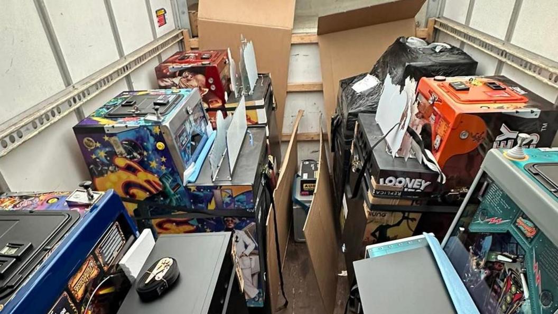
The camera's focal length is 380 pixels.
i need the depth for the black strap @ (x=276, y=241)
The camera is separated from the black strap @ (x=276, y=241) by 2.04 meters.
